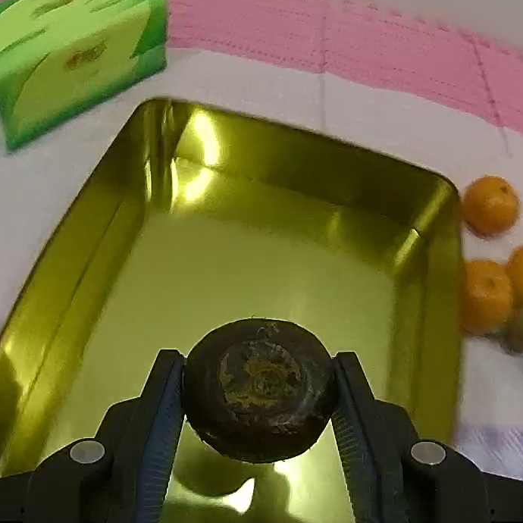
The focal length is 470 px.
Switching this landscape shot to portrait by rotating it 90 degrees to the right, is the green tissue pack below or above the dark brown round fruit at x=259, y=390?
above
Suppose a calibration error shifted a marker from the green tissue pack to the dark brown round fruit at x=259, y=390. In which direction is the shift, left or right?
right
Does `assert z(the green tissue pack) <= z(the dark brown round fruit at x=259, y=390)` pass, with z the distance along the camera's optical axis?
no
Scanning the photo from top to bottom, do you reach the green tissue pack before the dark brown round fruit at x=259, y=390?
yes
